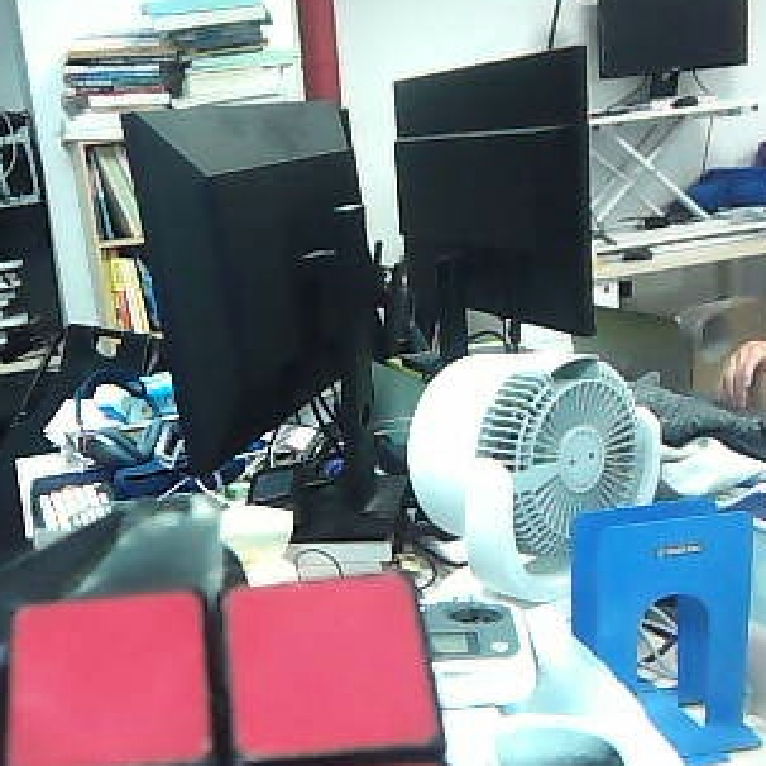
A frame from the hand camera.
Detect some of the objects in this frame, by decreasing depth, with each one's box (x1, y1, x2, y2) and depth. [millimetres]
- black monitor: [394, 46, 594, 362], 1684 mm
- black monitor: [124, 101, 399, 538], 1256 mm
- white fan: [407, 351, 660, 602], 1070 mm
- blue bookend: [571, 498, 761, 766], 941 mm

